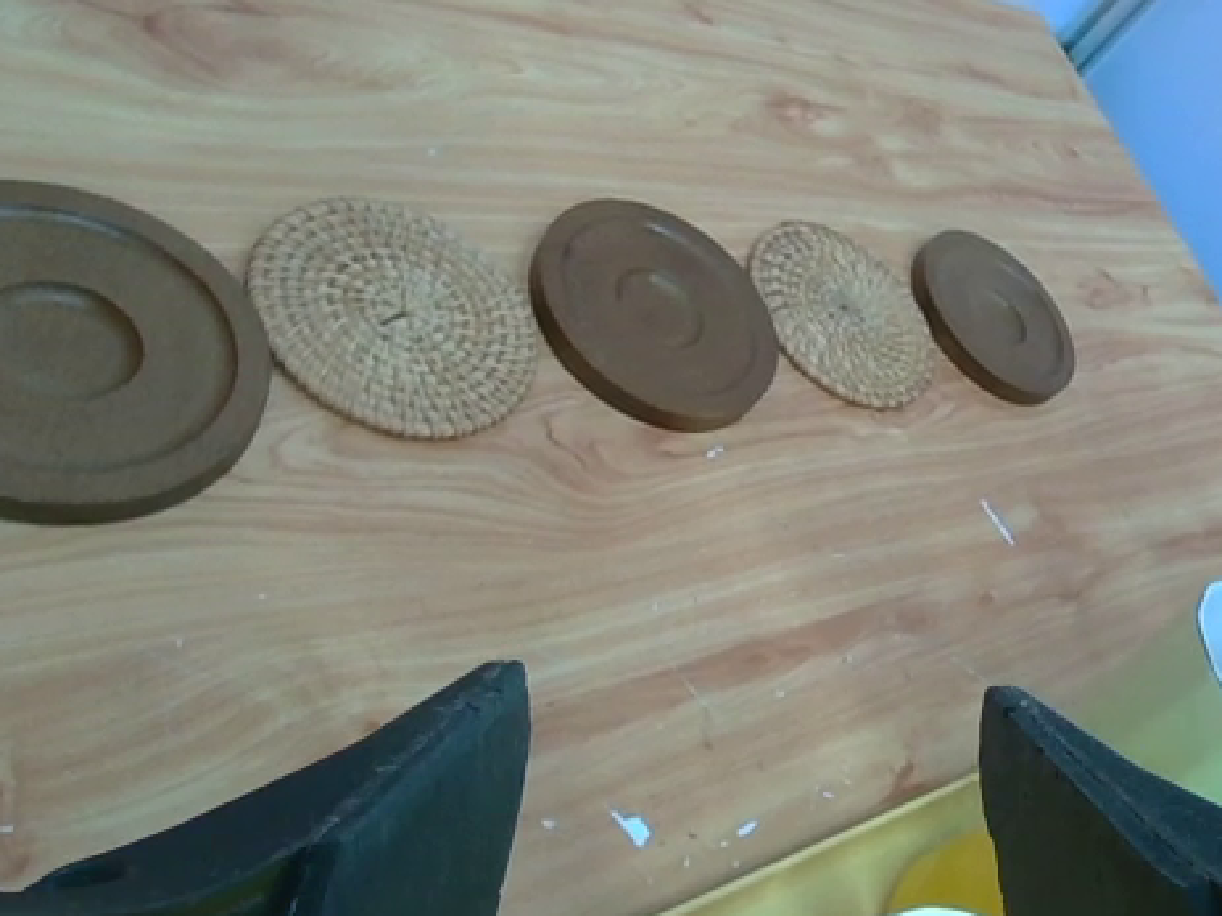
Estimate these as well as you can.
range to the brown coaster located at (80, 349) ... 11.5in
the tan woven coaster located at (397, 323) - width ... 3.8in
range to the tan woven coaster located at (397, 323) ... 14.0in
the tray located at (830, 888) distance from lens ... 13.8in
